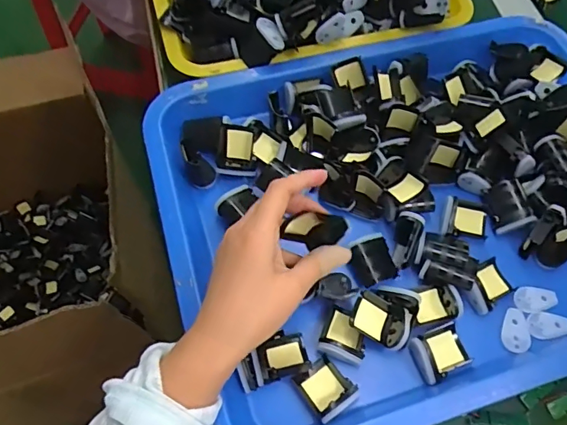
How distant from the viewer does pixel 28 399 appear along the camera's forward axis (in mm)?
758

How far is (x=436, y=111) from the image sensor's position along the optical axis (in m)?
0.45

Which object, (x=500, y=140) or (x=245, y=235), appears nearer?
(x=245, y=235)

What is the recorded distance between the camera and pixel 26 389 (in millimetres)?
722

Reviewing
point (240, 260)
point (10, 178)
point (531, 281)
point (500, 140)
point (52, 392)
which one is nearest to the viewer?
point (240, 260)

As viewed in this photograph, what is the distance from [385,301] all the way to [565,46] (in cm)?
33.9

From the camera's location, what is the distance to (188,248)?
0.37m

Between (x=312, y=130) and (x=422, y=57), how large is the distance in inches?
5.48

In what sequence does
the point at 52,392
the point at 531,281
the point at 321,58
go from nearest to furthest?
the point at 531,281
the point at 321,58
the point at 52,392

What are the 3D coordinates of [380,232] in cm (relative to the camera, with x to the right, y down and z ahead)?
(8.5, 1.7, 39.8)

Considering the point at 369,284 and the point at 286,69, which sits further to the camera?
the point at 286,69

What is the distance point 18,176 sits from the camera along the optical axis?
44.95 inches

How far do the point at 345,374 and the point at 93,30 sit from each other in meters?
1.33

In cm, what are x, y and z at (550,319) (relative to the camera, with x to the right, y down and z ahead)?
(22.0, 8.8, 36.3)

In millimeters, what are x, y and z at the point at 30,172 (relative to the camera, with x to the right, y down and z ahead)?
(-603, -93, 1177)

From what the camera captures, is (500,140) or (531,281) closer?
(531,281)

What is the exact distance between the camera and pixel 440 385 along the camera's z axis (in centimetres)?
33.4

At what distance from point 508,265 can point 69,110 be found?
3.746ft

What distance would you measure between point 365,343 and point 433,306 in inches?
2.63

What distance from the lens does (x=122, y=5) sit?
1.02 m

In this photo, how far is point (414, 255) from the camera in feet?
1.24

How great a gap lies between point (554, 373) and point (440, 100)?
26.7 cm

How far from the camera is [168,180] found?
0.40 metres
